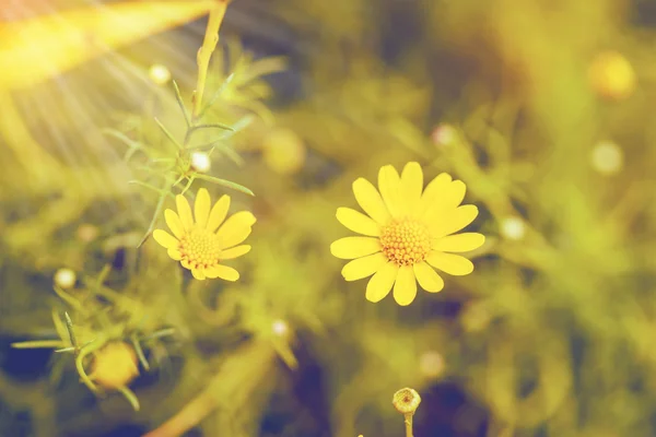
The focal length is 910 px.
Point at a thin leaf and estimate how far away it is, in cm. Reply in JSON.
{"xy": [225, 184], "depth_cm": 12.1}
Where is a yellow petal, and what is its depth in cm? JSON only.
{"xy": [411, 186], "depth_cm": 12.3}
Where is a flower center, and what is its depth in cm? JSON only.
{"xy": [406, 241], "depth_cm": 12.2}
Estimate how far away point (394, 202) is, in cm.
12.6
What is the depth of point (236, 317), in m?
0.181
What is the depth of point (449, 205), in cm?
12.1
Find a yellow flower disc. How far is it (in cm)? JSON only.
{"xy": [406, 234], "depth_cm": 12.2}
